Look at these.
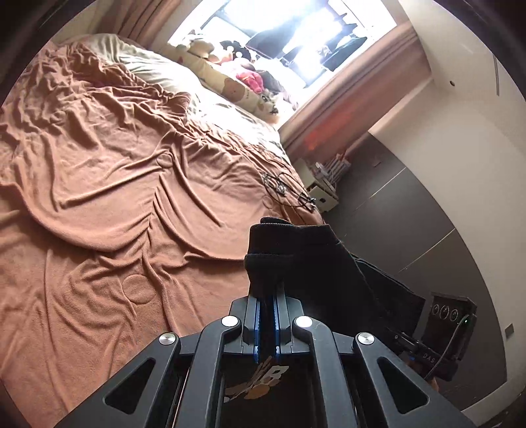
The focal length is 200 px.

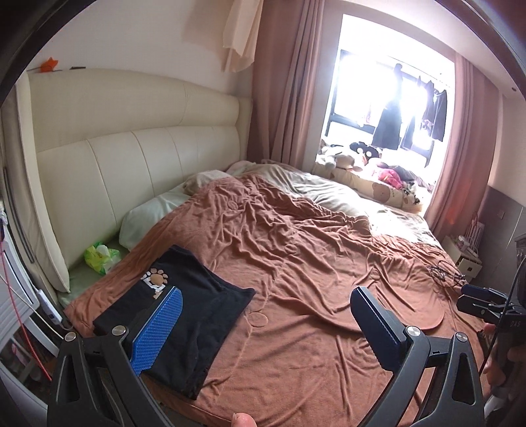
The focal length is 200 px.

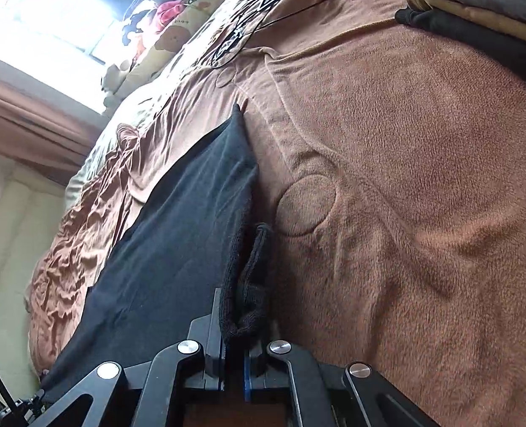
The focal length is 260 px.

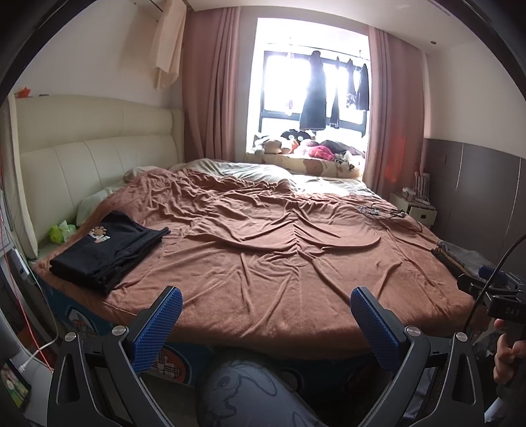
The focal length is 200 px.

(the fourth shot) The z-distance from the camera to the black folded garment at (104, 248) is 17.5 in.
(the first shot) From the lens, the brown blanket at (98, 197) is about 11.4 in away.
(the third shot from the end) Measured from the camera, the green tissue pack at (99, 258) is 18.5 in away.
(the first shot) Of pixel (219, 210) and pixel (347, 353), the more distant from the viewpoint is pixel (219, 210).
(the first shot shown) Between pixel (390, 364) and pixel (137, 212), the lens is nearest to pixel (390, 364).
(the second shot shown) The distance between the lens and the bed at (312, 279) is 26.5 in.
